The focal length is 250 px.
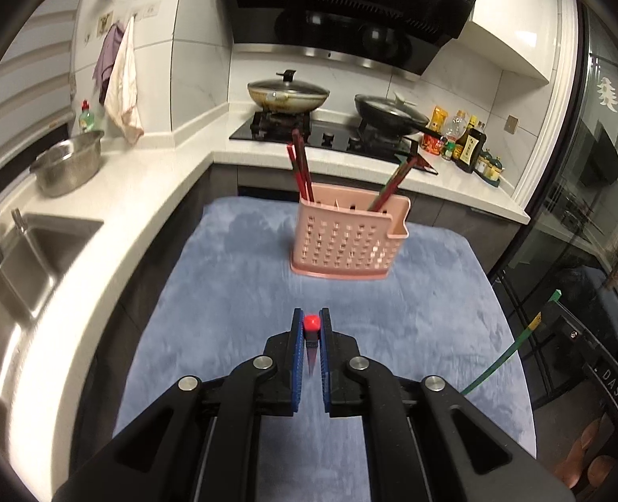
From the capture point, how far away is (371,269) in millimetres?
431

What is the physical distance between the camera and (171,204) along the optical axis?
46.2 centimetres

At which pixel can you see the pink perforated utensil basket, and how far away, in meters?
(345,244), 0.380 meters

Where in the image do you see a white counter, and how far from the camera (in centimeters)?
(124,184), 46.0 centimeters

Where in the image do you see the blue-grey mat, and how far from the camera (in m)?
[231,295], 0.374 m

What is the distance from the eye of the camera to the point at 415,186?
28.53 inches

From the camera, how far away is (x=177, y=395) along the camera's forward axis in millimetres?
54

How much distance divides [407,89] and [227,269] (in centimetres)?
120.1

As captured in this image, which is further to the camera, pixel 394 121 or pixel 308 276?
pixel 394 121

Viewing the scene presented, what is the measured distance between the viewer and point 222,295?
372 millimetres

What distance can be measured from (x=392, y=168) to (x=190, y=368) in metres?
0.772

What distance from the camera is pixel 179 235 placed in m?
0.557

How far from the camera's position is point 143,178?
49.0 centimetres

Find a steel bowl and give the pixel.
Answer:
(68,164)

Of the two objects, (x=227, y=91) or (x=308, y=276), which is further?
(x=227, y=91)

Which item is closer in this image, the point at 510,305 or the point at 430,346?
the point at 430,346

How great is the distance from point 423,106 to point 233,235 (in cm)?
118.2

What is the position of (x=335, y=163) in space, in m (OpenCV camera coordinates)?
(0.076, -0.255, 0.684)

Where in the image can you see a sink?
(28, 256)

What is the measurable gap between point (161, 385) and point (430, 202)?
89.3 centimetres

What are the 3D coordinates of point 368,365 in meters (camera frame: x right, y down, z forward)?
(0.019, 0.037, 0.072)

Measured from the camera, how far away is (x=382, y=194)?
1.240 feet

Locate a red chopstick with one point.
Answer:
(311, 322)
